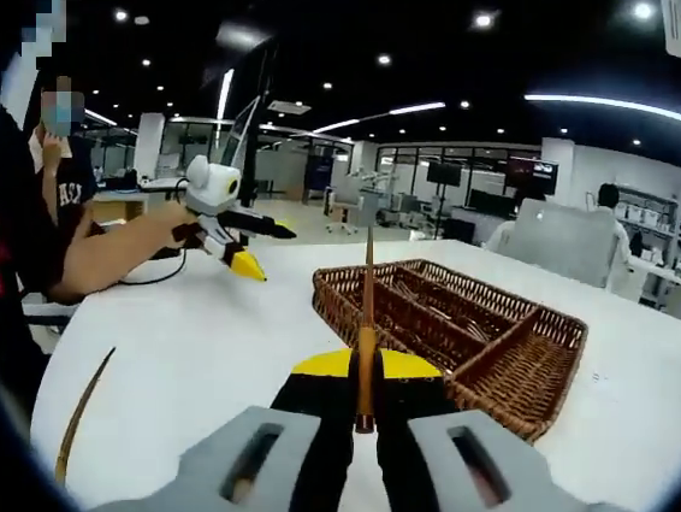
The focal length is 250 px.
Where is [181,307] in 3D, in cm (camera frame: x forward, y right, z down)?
(30.7, -22.7, 7.7)

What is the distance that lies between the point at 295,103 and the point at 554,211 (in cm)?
554.2

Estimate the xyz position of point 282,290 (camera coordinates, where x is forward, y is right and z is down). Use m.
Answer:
(0.414, -0.097, 0.058)

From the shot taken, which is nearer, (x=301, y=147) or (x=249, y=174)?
(x=249, y=174)

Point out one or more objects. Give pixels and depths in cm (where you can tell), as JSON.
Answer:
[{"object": "thin wooden-handled utensil", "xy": [366, 305]}, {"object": "brown wicker cutlery tray", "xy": [530, 380], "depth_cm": 20.4}]

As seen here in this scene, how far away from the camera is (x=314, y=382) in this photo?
0.083 metres

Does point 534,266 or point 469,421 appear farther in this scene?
point 534,266

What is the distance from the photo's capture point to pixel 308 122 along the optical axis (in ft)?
17.258

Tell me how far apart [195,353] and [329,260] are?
15.58 inches

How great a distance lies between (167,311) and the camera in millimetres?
290

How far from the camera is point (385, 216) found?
551.0 cm

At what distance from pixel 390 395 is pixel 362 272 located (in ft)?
1.087

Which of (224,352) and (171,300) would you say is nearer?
(224,352)

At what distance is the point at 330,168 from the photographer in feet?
17.741

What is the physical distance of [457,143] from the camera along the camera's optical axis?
4.993 meters

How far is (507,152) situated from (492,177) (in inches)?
27.68

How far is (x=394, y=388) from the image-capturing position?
8.3cm

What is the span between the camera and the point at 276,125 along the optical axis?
5.284m
